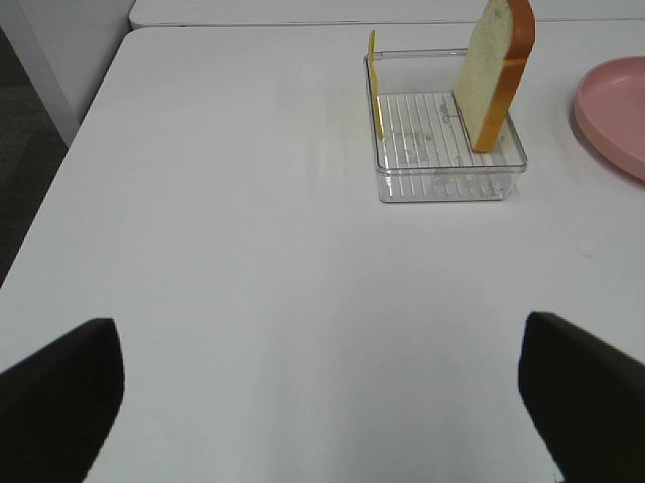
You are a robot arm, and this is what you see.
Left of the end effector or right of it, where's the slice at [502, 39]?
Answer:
Right
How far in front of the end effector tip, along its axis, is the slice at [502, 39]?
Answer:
37.2 cm
